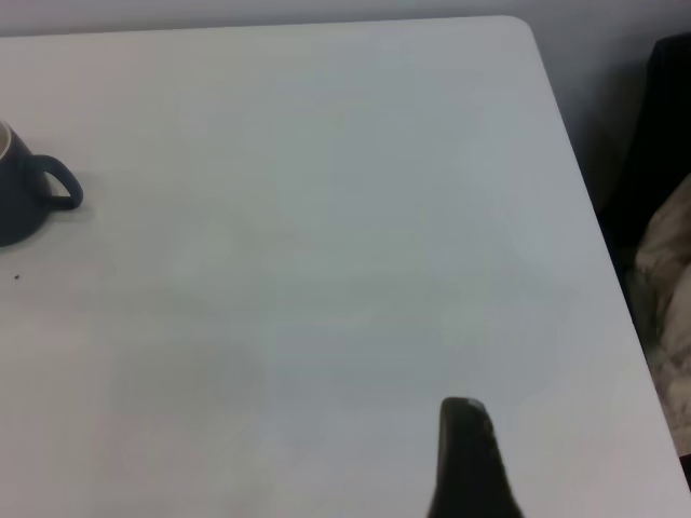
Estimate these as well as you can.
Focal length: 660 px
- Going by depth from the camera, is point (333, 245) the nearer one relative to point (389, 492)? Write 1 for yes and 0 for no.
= 0
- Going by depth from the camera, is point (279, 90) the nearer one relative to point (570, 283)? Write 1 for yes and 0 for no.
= 0
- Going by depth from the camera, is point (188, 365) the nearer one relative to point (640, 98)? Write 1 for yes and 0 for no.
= 1
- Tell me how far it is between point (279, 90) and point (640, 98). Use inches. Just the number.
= 21.7
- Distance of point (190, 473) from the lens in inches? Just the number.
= 18.7
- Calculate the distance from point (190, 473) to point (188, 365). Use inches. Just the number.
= 3.4
